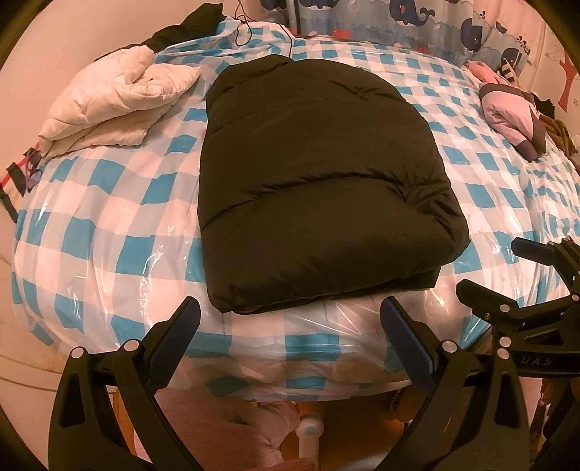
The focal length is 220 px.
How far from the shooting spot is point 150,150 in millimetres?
323

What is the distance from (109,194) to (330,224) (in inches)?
12.73

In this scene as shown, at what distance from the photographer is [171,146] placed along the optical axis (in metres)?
0.349

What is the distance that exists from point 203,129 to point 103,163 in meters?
0.208

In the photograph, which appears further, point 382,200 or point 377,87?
point 377,87

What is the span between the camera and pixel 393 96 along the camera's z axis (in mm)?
222

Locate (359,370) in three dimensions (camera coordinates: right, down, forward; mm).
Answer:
(81, 155, 213)

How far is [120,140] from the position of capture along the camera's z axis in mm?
279

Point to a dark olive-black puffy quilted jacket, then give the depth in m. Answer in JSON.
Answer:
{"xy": [312, 181], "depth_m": 0.144}

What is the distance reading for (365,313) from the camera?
213mm

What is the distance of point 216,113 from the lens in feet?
0.756

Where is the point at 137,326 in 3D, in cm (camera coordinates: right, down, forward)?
(-17.9, 10.8, 20.3)

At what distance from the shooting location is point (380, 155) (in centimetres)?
15.6

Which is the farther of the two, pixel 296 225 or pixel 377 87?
pixel 377 87

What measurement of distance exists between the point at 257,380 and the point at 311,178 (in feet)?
0.807

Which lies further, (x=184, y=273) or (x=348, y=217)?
(x=184, y=273)

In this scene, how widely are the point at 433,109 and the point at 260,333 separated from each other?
2.210ft

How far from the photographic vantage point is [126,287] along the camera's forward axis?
217 mm
